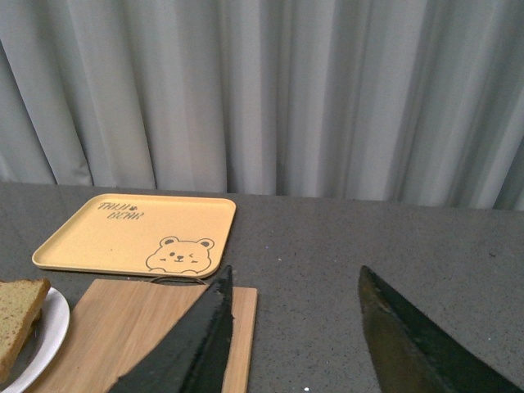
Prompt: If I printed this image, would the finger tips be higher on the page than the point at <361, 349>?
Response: Yes

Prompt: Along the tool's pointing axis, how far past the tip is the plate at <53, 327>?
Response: Around 18.3 centimeters

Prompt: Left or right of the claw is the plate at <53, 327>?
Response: Left

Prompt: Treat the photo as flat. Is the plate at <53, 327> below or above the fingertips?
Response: Below

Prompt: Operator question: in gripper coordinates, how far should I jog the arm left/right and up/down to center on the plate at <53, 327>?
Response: Left 26.0 centimeters; down 25.8 centimeters

